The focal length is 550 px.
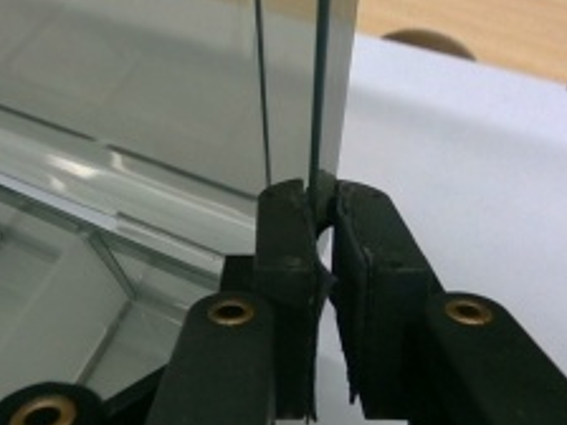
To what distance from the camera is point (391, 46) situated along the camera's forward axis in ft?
0.689

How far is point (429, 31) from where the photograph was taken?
25.1 centimetres

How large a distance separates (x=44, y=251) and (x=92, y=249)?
61 millimetres

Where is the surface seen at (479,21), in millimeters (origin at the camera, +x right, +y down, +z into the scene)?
(91, -89, 254)

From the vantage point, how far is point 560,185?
0.584 ft

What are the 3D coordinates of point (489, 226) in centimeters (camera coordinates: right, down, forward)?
(6.4, 0.4, 17.1)

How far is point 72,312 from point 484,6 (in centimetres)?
23.4

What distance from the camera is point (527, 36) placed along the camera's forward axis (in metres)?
0.249

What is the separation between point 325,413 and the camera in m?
0.143

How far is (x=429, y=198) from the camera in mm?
177

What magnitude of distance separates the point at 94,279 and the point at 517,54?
0.209m

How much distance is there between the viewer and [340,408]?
14.2cm

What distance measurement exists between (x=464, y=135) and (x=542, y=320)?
66 mm

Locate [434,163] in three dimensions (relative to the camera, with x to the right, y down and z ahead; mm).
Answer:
(50, -17, 183)

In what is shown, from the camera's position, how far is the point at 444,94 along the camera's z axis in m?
0.198

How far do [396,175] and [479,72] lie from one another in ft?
0.187

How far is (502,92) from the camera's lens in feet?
0.647
